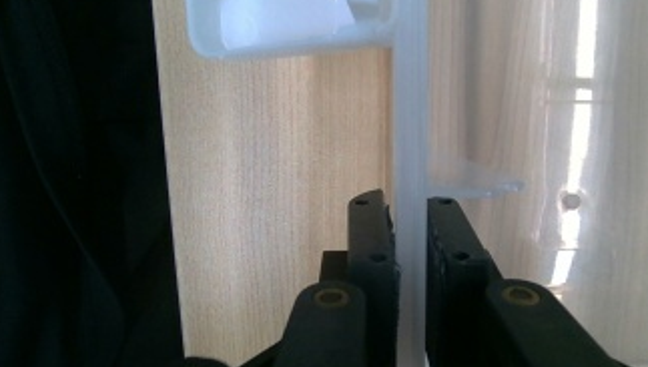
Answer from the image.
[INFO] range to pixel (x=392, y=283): 7 cm
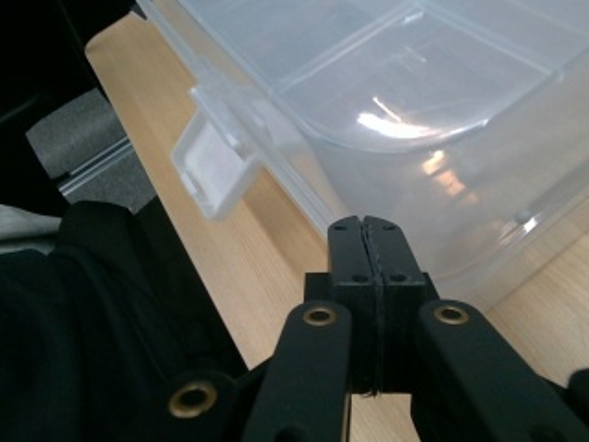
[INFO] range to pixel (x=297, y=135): 32 cm
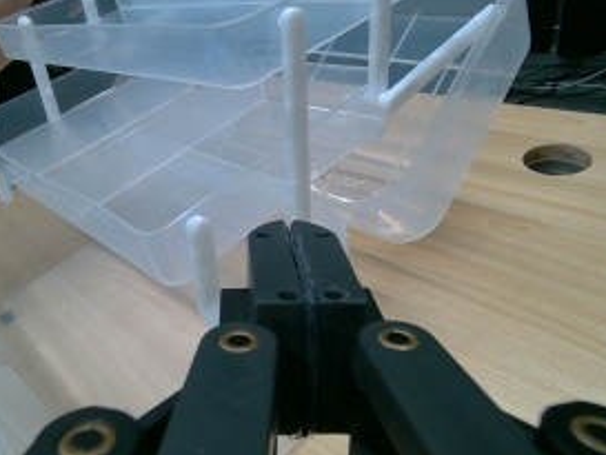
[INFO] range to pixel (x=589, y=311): 31 cm
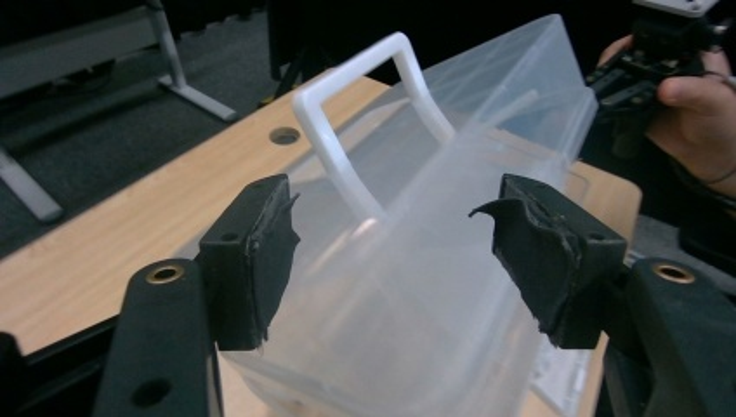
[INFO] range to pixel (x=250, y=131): 62 cm
